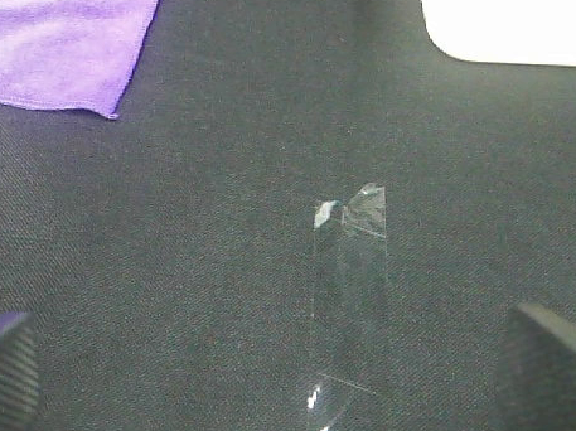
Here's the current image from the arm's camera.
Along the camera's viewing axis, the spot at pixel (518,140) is 43.6 cm out.
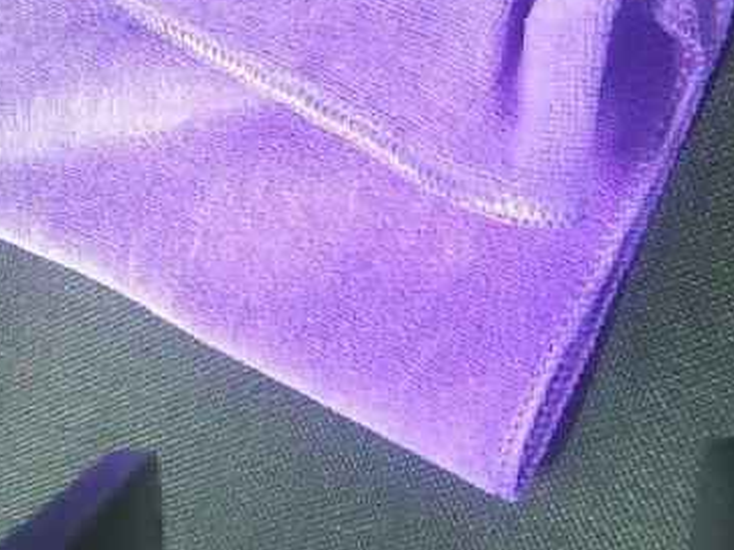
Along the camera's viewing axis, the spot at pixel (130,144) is 25.0 cm out.
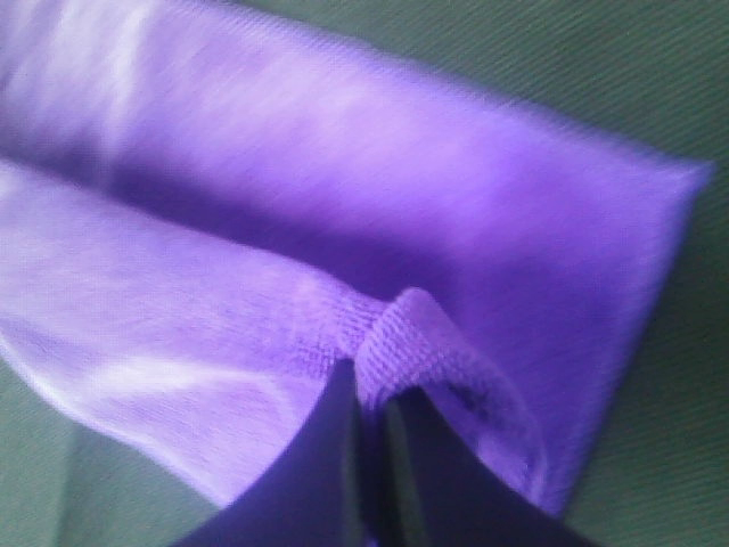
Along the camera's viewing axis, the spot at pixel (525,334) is 14.7 cm out.
